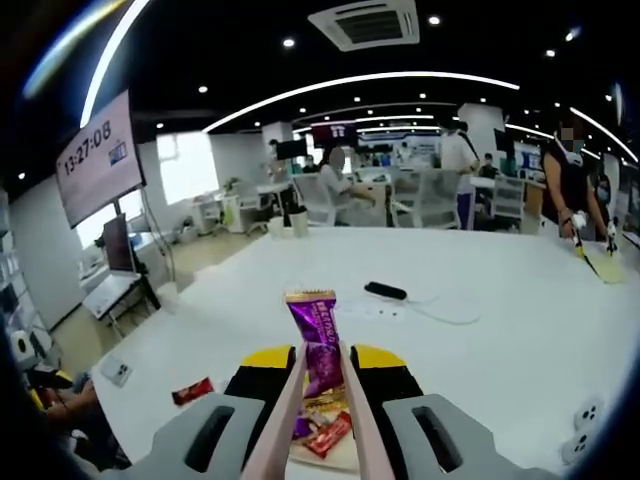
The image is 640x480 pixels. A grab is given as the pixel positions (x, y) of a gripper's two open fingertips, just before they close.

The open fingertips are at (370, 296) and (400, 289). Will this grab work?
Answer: Yes

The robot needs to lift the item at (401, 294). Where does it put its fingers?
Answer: [[375, 301], [388, 284]]

